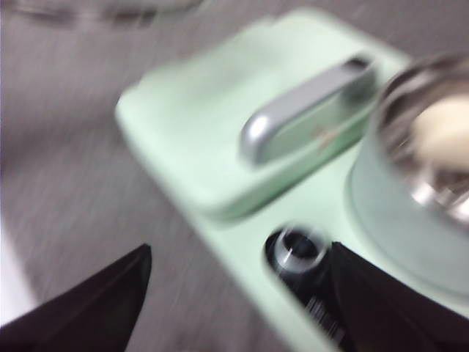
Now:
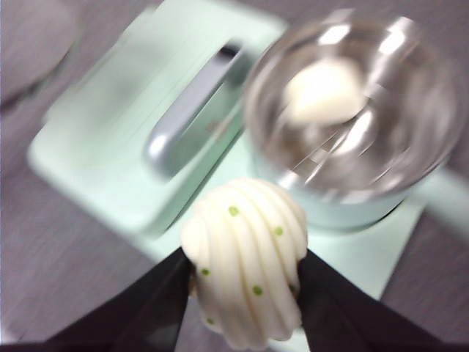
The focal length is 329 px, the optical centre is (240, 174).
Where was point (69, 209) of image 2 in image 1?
[129, 176]
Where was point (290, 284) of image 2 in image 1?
moved
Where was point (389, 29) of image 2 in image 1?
out of view
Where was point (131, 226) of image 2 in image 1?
[199, 204]
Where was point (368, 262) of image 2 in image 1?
out of view
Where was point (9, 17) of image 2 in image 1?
out of view
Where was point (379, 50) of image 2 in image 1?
out of view
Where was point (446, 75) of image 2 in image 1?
out of view
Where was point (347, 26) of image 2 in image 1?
out of view
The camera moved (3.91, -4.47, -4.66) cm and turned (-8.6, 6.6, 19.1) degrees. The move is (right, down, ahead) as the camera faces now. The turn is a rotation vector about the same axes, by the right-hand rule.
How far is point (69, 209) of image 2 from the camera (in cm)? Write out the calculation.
In image 1: (129, 176)
Lens distortion: small
Without the rotation = (129, 176) rotated by (8.6, -6.6, -19.1) degrees = (84, 171)
Disparity in y = 171 - 209 = -38 px
Pixels from centre = 171 - 174 = -3 px
Depth = (focal length * move down - pixels from centre * move ahead) / disparity = (329 * (-4.47) - (-3) * (-4.66)) / (-38) = (-1470.63 - 13.98) / (-38) = -1484.61 / (-38) = 39.1 cm
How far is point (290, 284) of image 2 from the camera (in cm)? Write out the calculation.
In image 1: it moved, so can't triangulate
Depth ~ 10.4 cm
